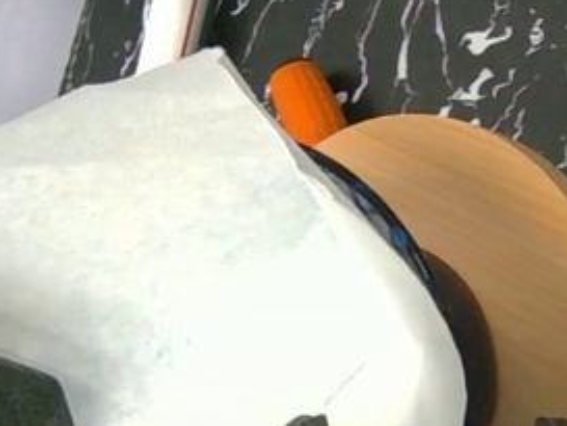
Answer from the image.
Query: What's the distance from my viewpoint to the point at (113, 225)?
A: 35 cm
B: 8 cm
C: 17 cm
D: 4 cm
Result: C
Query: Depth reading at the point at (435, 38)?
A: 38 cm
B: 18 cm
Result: A
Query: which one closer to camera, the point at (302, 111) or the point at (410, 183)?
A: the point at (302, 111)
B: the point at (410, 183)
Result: B
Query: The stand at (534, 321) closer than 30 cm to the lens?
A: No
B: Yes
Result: B
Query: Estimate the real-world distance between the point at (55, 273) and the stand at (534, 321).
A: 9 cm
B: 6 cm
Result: A
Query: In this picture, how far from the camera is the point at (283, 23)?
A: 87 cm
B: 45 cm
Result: B
